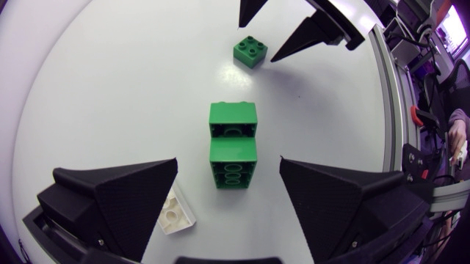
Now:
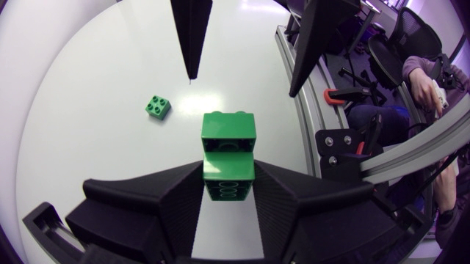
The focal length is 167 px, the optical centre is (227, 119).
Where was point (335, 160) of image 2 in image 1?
[411, 179]
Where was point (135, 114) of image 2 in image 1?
[214, 51]
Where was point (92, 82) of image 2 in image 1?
[155, 7]
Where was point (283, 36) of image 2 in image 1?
[381, 36]
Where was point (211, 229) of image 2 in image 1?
[279, 226]
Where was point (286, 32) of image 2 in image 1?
[385, 34]
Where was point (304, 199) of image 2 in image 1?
on the gripper
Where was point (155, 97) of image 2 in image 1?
[251, 39]
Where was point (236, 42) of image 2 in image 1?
hidden
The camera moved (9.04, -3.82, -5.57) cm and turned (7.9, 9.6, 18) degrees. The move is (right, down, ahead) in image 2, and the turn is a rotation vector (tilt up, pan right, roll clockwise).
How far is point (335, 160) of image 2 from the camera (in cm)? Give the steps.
In image 1: (411, 179)
Lens distortion: too large to triangulate
Depth ~ 18.9 cm
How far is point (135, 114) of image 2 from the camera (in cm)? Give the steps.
In image 1: (214, 51)
Lens distortion: too large to triangulate
Depth ~ 27.2 cm
